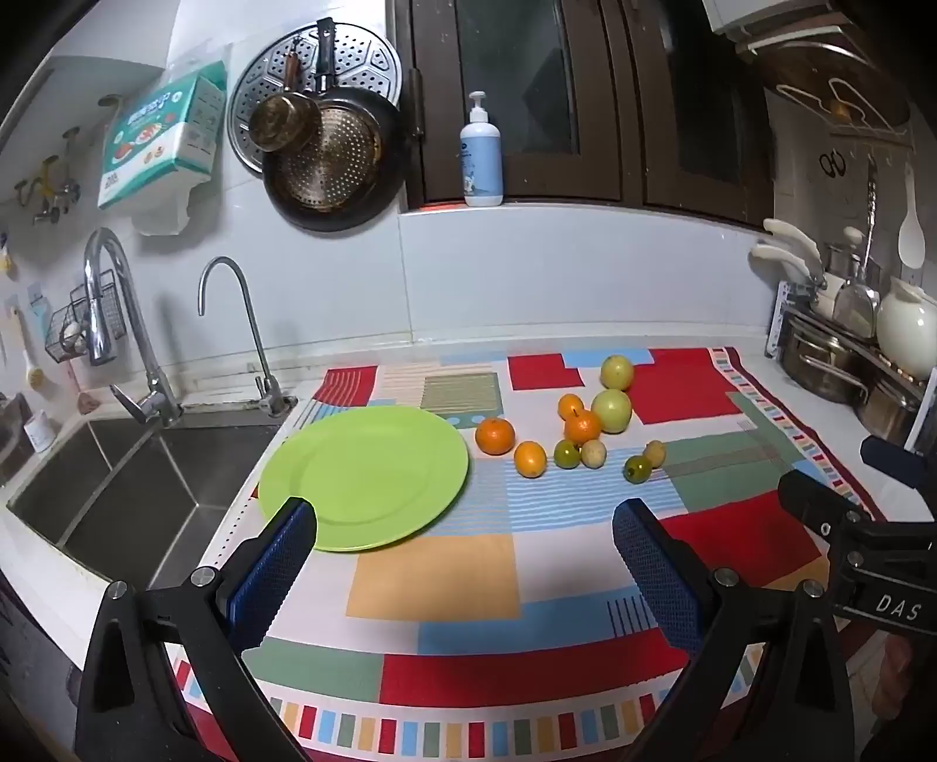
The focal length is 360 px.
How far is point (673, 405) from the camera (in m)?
0.431
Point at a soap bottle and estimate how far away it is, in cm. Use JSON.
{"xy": [483, 186], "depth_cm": 46.1}
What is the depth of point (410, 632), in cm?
21.0
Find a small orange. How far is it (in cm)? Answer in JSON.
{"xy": [492, 435], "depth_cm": 36.9}
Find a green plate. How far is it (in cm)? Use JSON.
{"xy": [375, 472], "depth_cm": 36.1}
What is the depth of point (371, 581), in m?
0.248
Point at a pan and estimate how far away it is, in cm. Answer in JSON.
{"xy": [346, 176], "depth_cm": 40.1}
